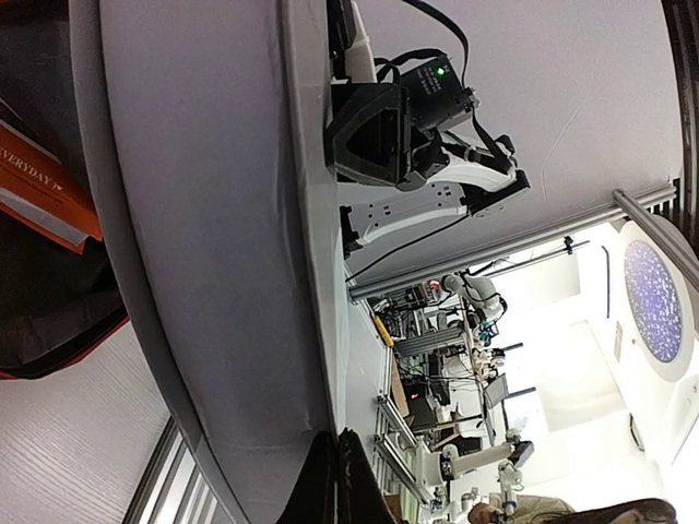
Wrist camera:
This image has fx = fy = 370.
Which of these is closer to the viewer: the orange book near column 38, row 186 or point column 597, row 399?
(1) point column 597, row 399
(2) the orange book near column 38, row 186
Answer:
2
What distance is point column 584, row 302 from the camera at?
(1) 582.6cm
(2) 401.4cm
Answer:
2
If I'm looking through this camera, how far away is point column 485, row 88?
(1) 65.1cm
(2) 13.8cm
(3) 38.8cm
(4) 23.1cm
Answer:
1
